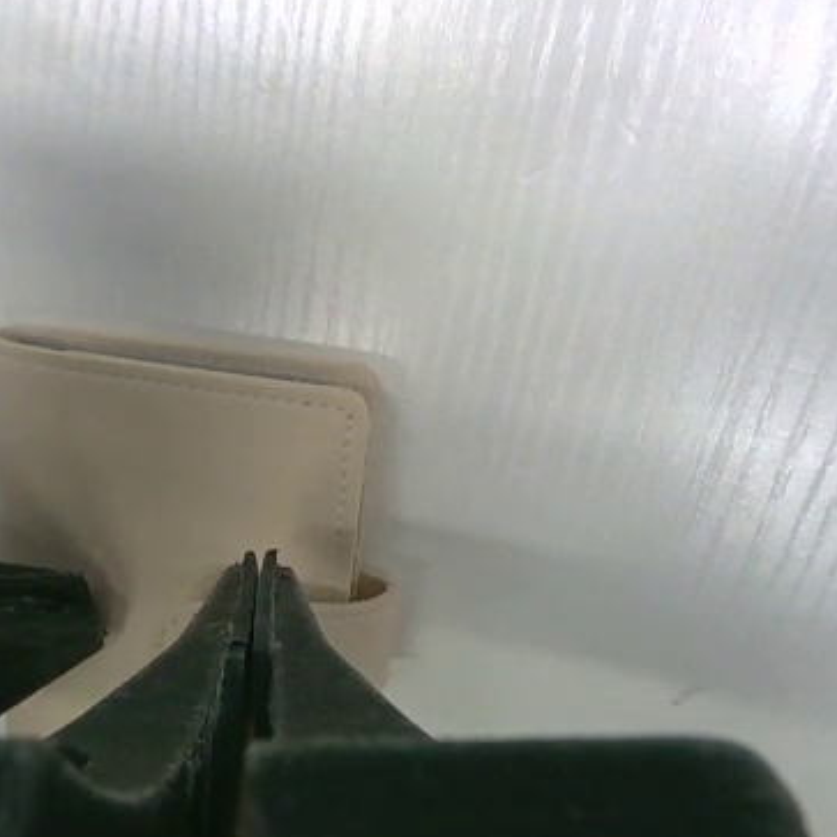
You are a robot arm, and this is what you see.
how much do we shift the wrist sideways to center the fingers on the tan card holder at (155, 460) 0.020 metres left
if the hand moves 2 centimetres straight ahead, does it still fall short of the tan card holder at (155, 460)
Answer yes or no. Yes
